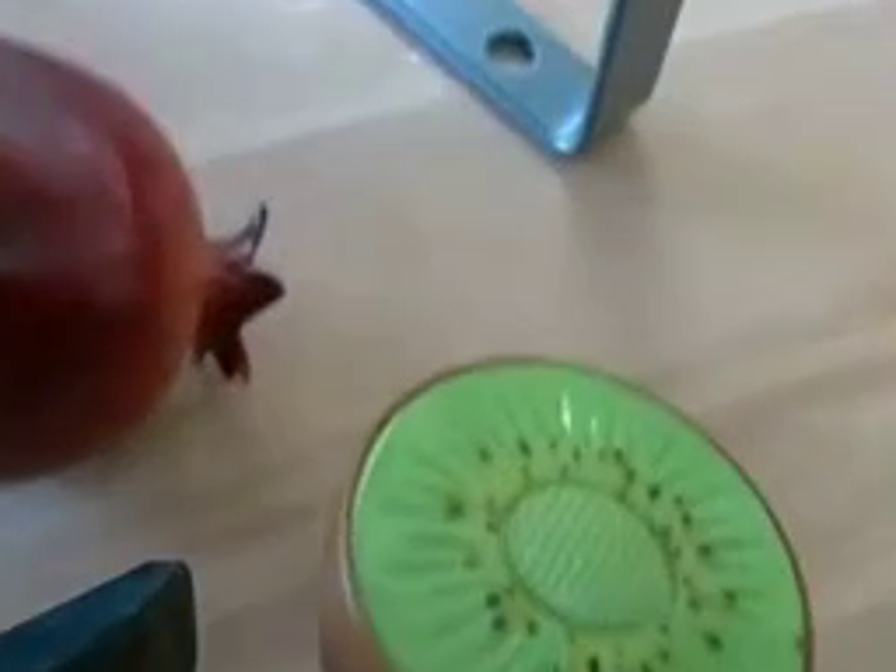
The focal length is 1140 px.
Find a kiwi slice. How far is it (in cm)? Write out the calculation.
Position in the image: (568, 628)
Endpoints: (327, 610), (806, 610)
Apparent size = 806 − 327 = 479 px
Actual size ≈ 4.7 cm
Distance = focal length × actual size ÷ apparent size = 1140 × 4.7 ÷ 479 = 11.2 cm
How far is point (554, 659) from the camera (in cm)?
10.0
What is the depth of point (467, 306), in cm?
15.3
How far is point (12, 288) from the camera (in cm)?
10.8
